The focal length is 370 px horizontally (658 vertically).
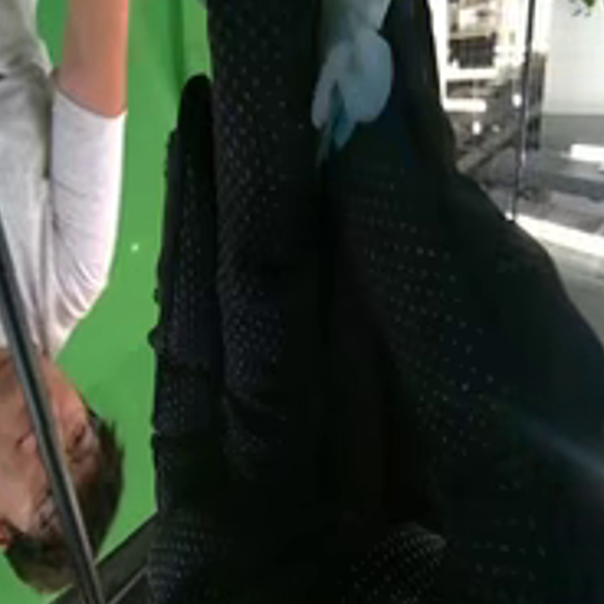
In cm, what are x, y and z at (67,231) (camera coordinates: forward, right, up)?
(62.4, -40.5, 6.8)

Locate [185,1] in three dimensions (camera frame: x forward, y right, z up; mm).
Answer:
(1298, -409, 591)

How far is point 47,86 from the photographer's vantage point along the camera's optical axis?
0.604 meters

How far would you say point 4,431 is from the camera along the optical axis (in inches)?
22.45

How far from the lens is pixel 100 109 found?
585 mm

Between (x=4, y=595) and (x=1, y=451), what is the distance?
0.885 metres

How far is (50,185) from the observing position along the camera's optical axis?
0.609m

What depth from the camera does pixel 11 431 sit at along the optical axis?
569mm

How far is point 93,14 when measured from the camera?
550 millimetres

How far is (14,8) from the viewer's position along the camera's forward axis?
0.562 m

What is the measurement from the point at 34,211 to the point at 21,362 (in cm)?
30.5

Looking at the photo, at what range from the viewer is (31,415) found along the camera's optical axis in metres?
0.375

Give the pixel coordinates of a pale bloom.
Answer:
[356,80]
